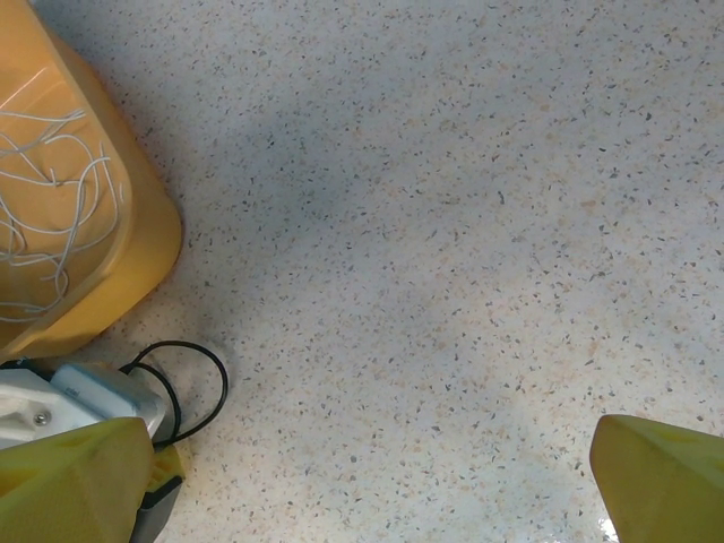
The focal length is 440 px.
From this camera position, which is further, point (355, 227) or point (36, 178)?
point (36, 178)

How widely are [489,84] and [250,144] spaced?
157mm

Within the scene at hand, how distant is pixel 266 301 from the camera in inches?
10.92

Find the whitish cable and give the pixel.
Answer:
(57,181)

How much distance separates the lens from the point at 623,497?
8.4 centimetres

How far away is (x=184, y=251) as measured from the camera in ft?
0.981

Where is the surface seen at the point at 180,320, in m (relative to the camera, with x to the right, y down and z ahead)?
(-0.121, 0.029, 0.292)

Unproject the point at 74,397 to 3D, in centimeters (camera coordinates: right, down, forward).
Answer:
(-11.5, 4.8, 17.3)

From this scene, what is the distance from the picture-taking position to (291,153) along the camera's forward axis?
28.8cm

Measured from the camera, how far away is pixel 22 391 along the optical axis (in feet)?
0.557

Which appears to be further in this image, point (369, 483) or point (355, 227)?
point (355, 227)

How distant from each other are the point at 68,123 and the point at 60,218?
0.249 ft

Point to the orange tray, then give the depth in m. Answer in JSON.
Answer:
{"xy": [158, 243], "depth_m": 0.266}

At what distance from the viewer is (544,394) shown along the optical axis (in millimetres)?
227

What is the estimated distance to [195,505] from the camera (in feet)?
0.884

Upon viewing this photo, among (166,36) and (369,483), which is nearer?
(369,483)

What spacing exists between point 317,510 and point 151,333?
6.20 inches

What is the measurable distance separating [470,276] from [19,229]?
334 millimetres

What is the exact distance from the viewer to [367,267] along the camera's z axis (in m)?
0.263
